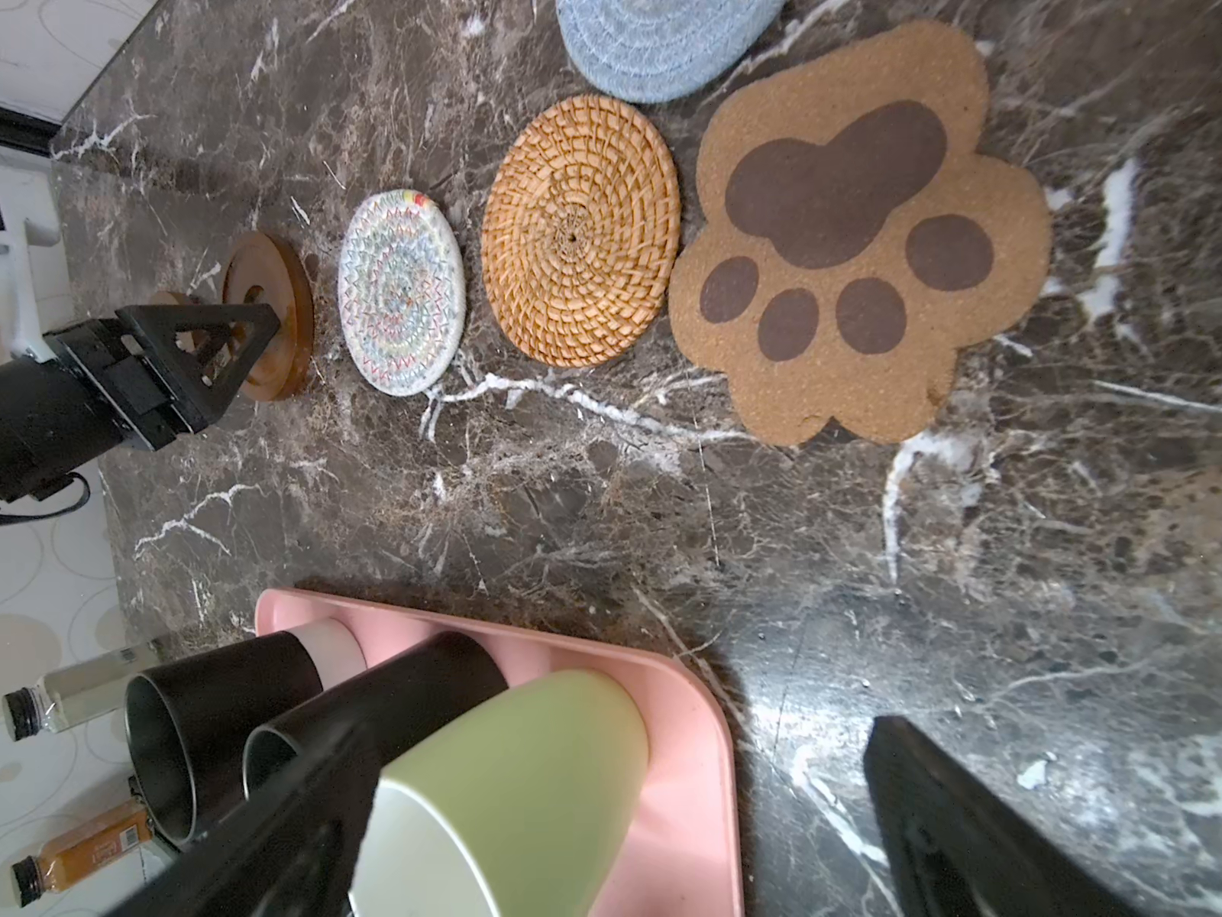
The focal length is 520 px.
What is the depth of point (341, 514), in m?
0.349
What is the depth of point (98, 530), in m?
0.627
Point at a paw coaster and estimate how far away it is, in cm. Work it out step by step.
Pixel: (857, 238)
Endpoints: (773, 76), (930, 422)
Size in the image = √((930 - 773)² + (422 - 76)²) = 380 px
Physical size ≈ 12.2 cm
Depth = focal length × physical size / size in the image = 520 × 12.2 / 380 = 16.7 cm
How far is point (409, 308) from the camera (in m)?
0.281
